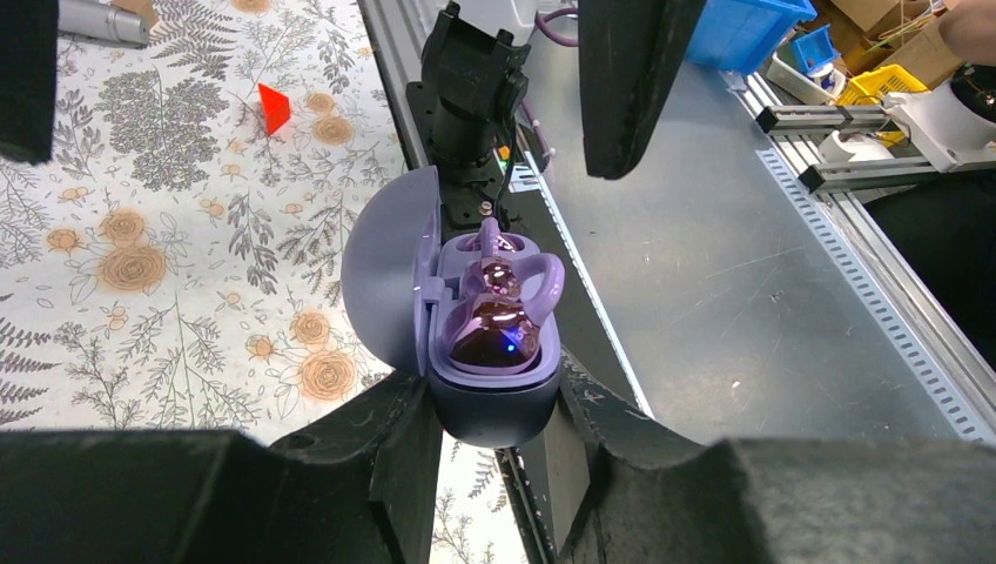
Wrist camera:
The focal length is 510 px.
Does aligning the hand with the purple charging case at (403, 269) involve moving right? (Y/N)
N
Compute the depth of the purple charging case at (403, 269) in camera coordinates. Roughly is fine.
approx. 10 cm
